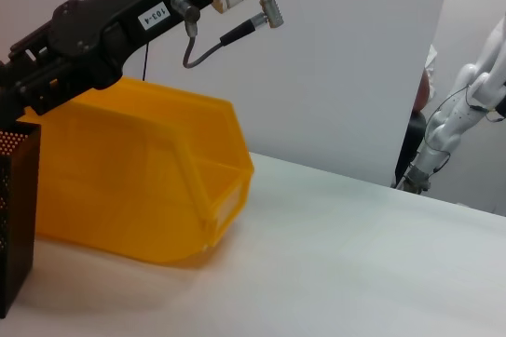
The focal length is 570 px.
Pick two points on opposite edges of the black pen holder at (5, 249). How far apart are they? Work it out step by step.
Real size ≈ 12.3 cm
Edges: (5, 131), (5, 316)
Size in the image = 316 − 131 = 185 px
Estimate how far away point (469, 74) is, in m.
2.041
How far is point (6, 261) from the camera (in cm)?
34.7
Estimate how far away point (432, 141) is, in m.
1.955
